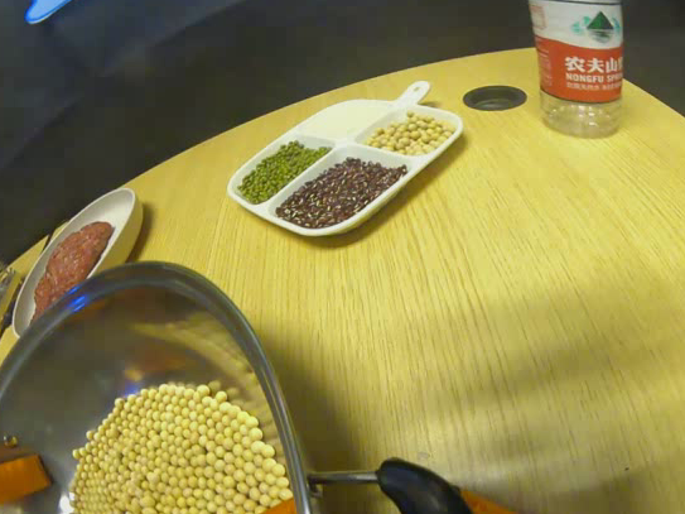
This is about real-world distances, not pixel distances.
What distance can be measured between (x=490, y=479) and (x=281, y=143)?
340 millimetres

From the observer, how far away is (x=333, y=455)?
0.154 metres

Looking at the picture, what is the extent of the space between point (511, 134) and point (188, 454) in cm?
31.7

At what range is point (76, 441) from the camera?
0.205 m

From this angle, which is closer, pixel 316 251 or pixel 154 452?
pixel 154 452

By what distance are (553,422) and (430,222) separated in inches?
5.69

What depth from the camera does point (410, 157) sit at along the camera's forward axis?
0.857 ft

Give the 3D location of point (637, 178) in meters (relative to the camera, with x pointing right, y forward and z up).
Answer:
(0.179, 0.201, 0.066)

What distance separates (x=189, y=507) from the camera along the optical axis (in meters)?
0.154

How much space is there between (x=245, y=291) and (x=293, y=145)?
17.0cm

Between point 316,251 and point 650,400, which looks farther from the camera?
point 316,251

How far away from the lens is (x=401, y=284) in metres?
0.208

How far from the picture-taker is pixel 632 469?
0.329ft

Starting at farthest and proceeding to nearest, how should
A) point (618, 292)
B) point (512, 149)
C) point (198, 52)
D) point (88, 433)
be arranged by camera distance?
point (198, 52)
point (512, 149)
point (88, 433)
point (618, 292)

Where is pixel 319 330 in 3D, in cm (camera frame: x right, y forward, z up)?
(-1.2, 20.8, -4.3)

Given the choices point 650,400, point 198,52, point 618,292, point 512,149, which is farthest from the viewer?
point 198,52

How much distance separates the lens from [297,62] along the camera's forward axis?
17.83 inches

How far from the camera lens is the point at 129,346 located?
0.209 metres

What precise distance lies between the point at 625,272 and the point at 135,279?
241 mm

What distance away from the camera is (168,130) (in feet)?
1.653

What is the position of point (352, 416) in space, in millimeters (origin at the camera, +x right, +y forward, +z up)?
(3, 164, -79)

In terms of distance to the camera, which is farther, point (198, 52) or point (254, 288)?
point (198, 52)

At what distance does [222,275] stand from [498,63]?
1.279 feet
